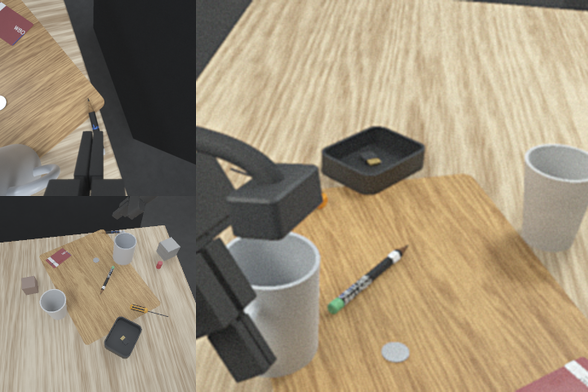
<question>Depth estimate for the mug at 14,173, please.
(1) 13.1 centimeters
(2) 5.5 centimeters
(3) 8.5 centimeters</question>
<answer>1</answer>
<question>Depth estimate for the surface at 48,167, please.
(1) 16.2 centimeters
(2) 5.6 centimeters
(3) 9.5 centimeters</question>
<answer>1</answer>
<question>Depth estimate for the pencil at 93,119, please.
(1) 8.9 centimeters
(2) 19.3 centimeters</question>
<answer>2</answer>
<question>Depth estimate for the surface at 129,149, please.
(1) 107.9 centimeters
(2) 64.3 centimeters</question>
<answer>1</answer>
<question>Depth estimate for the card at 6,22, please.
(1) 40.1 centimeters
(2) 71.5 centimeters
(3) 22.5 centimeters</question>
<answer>3</answer>
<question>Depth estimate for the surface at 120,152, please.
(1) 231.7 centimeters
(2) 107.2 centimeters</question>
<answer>2</answer>
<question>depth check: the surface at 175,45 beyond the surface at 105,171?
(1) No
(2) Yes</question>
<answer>2</answer>
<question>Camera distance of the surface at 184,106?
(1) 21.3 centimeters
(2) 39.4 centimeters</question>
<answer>2</answer>
